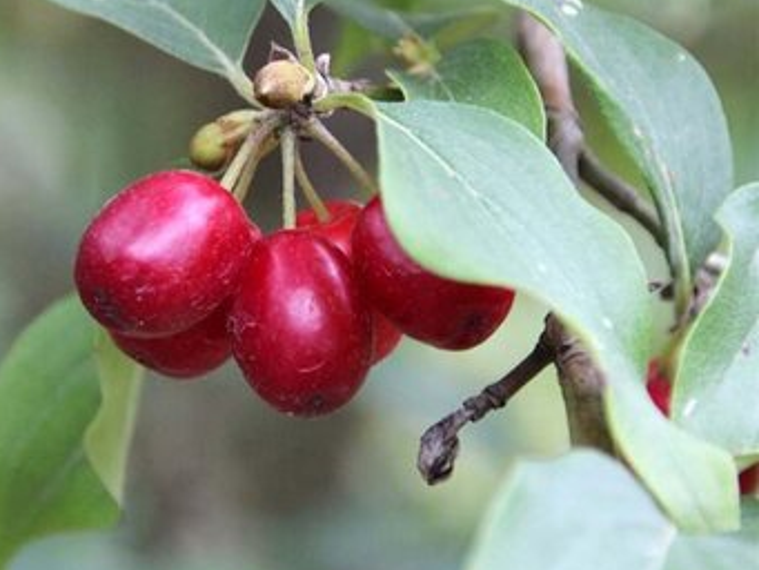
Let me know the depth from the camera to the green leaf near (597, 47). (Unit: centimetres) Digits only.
26.1
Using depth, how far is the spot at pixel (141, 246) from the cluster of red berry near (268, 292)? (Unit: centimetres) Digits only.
1.2
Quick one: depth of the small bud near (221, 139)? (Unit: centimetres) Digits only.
25.1
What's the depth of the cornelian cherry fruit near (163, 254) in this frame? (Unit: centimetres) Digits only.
23.6
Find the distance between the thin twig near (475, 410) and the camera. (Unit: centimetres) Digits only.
23.8
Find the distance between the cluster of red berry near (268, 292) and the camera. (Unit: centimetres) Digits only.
23.7
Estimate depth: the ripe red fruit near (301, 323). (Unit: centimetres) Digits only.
23.5
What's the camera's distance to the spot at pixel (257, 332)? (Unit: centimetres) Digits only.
23.7
